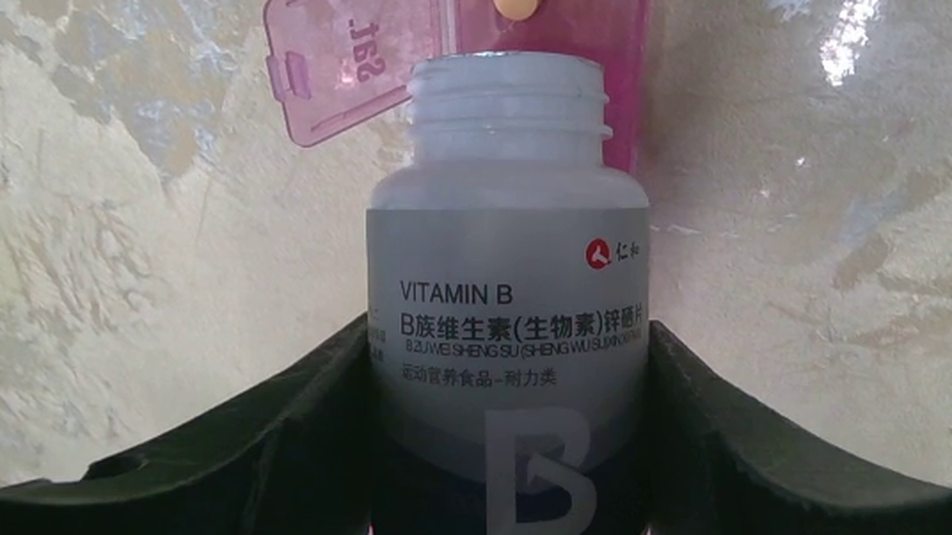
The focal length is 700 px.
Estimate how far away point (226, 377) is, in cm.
27.2
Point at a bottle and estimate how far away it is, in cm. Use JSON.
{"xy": [508, 242], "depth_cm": 10.2}
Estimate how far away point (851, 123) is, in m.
0.15
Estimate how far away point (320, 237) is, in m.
0.21
